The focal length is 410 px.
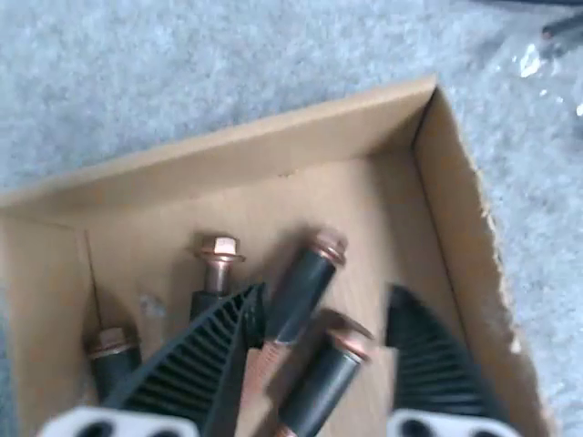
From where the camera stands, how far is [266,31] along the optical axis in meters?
0.193

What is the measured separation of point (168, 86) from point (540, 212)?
0.172 meters

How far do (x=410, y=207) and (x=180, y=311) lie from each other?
0.109 m

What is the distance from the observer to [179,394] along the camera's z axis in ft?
0.273

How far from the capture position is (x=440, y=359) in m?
0.093

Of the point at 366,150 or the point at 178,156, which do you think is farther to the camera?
the point at 366,150

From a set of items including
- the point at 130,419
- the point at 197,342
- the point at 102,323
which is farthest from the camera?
the point at 102,323

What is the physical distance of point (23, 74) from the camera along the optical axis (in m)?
0.204

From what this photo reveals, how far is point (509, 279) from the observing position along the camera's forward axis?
0.165 meters

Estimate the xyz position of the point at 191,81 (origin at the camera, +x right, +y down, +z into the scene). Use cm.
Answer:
(-5.2, -6.5, 19.4)

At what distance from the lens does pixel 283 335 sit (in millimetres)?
158

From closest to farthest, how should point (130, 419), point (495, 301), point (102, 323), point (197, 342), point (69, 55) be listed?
point (130, 419), point (197, 342), point (495, 301), point (102, 323), point (69, 55)

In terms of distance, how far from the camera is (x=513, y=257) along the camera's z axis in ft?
0.543

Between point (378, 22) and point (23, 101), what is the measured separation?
0.574 ft

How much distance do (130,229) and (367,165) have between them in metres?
0.110

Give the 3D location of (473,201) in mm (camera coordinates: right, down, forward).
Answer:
(54, -5, 130)

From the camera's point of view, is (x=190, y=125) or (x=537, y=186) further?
(x=190, y=125)

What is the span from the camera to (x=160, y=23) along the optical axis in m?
0.200

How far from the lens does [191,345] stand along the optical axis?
0.097 m

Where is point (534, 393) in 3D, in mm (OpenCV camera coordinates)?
(68, 51, 120)

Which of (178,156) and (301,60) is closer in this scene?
(178,156)

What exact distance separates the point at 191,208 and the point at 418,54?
0.122 meters

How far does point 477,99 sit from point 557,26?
4.5 cm
